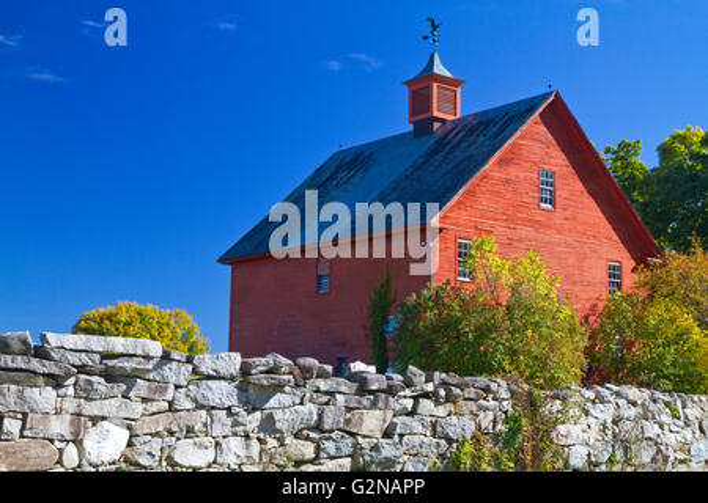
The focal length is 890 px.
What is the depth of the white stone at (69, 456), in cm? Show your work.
Opposite edges: (69, 442), (69, 469)
Real span ≈ 29.4 cm
Span in pixels = 469 − 442 = 27 px
Depth = focal length × real span / span in pixels = 890 × 29.4 / 27 = 969.1 cm
